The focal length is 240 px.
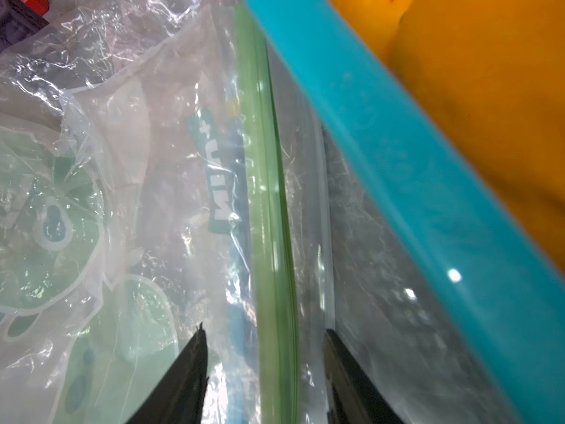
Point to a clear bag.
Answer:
(43, 219)

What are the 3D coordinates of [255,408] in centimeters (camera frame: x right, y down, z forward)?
(-1.6, 10.5, 13.8)

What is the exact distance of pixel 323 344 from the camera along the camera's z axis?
0.10 m

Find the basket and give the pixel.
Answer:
(392, 165)

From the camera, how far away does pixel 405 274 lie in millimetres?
129

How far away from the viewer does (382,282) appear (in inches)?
5.14

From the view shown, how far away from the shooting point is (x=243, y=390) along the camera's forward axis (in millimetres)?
141

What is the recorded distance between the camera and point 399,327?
4.93 inches

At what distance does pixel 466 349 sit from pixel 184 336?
0.499 ft

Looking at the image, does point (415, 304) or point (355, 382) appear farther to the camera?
point (415, 304)

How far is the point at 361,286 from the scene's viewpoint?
0.435 ft

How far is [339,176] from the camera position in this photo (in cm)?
14.5

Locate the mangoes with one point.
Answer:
(502, 110)

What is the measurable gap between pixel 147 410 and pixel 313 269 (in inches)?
3.93

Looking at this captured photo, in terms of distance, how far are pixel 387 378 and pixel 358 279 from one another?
45 mm

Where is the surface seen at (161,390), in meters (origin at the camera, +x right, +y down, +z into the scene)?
(-0.034, 0.046, 0.064)

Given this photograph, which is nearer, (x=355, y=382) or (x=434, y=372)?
(x=355, y=382)

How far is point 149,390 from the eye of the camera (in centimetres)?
14.5

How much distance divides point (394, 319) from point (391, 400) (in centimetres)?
3.5
